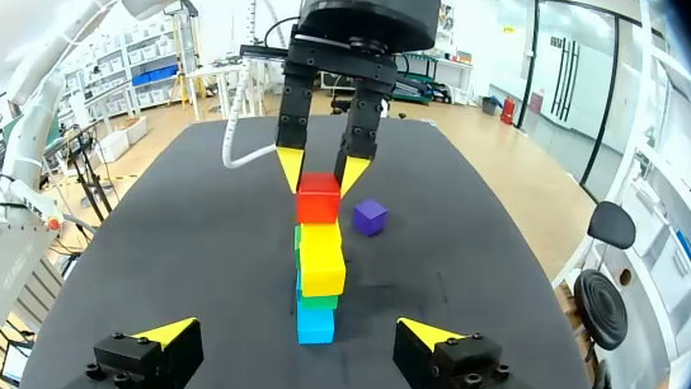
Question: Suppose the lens is sharp at the distance of the purple cube at (368, 212). Is the yellow cube at (320, 259) blurry from being in front of the focus or behind the focus?
Answer: In front of the focus

Question: A curtain is raised over the photo from its bottom edge. Which of the red cube at (318, 192) or the yellow cube at (320, 259) gets covered first?
Answer: The yellow cube

Question: If a robot cleared objects in order of distance from the camera, nearest first, would the red cube at (318, 192) be cleared before the purple cube at (368, 212)?
Answer: Yes

